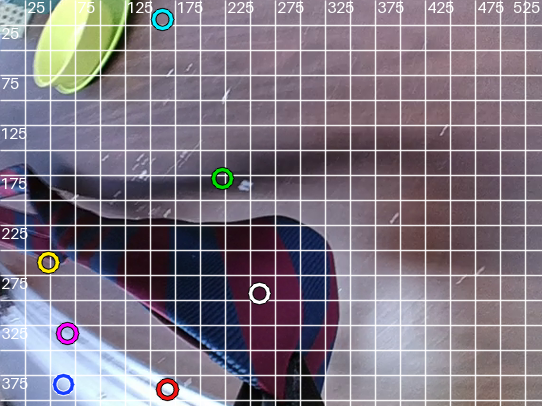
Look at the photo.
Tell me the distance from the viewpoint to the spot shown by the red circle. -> 26.2cm.
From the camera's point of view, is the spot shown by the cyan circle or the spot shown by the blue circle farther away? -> The spot shown by the blue circle.
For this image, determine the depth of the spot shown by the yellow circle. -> 35.1cm.
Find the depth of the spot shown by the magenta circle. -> 33.9cm.
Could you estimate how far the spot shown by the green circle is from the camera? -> 22.9cm.
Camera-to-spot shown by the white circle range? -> 9.6cm.
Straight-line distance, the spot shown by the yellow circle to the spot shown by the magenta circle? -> 9.5cm.
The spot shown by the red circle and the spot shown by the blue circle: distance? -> 24.6cm.
